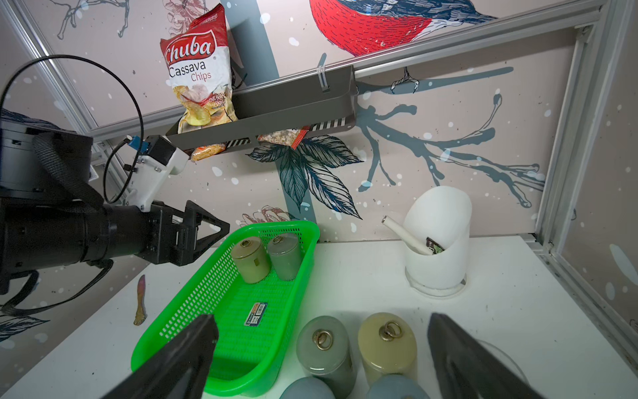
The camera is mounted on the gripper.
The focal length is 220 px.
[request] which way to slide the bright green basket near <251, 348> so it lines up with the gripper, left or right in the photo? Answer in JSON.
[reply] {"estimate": "right"}
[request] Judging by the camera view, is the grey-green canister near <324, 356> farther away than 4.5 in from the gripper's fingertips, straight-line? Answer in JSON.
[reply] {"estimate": true}
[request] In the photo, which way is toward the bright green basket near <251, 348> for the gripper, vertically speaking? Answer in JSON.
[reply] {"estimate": "down"}
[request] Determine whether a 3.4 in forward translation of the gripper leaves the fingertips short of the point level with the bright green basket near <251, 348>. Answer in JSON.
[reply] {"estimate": true}
